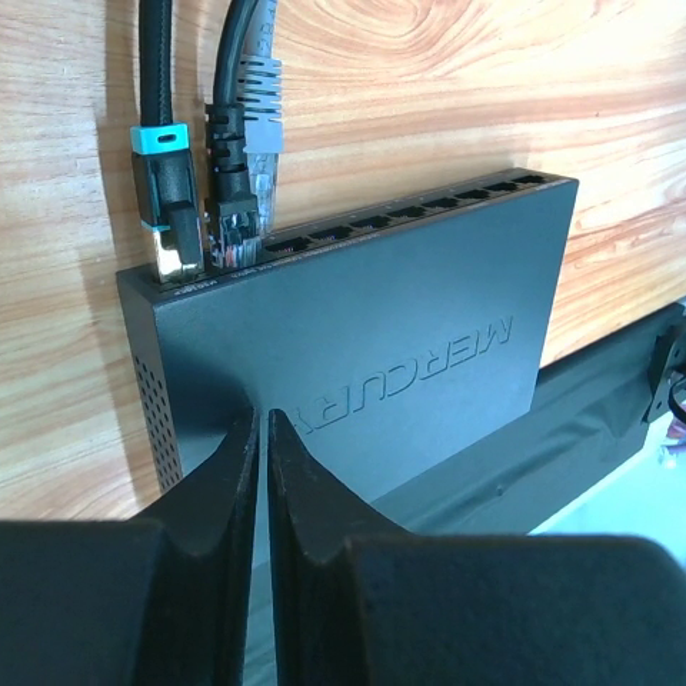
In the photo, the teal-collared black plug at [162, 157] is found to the left of the gripper.
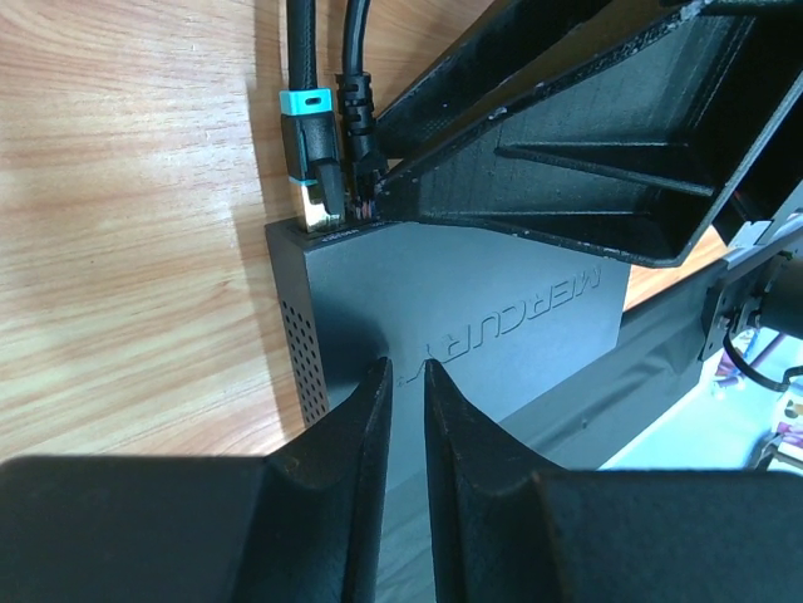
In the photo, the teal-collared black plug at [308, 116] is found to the left of the gripper.
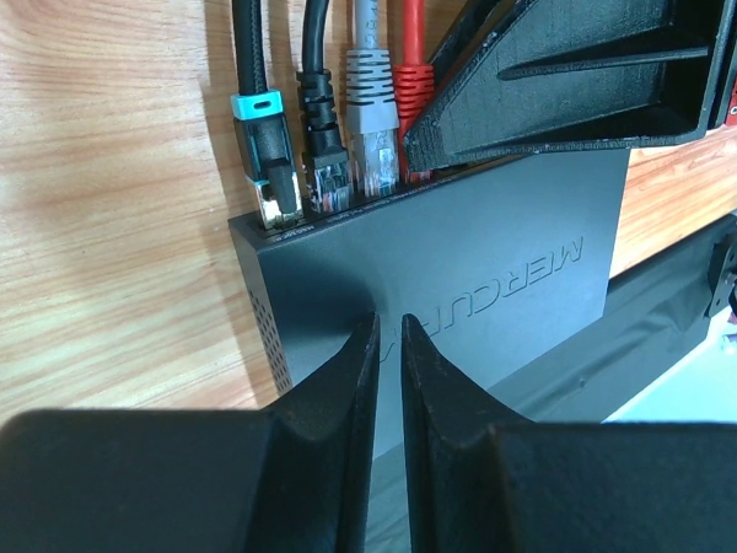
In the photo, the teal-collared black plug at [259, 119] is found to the left of the gripper.
